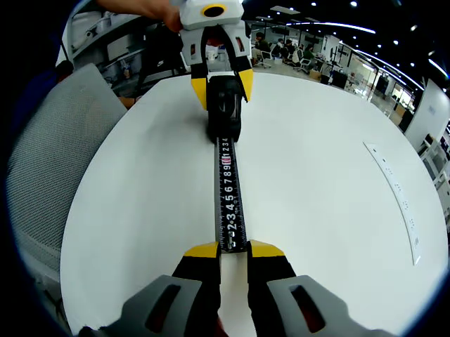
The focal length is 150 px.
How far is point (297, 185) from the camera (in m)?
0.169
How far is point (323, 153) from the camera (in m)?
0.206
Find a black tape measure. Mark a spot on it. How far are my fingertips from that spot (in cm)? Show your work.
Where the fingertips would meet: pixel (235, 240), depth ~ 12.5 cm
Black tape measure: pixel (230, 212), depth ~ 13.0 cm
Forward = object depth - fingertip depth = 13.0 - 12.5 = 0.5 cm
Right of the fingertips ~ -0.5 cm
Down from the fingertips ~ -2.6 cm
Straight-line distance = sqrt(forward**2 + right**2 + down**2) = sqrt(0.5**2 + (-0.5)**2 + (-2.6)**2) = 2.7 cm
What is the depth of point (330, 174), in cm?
18.0
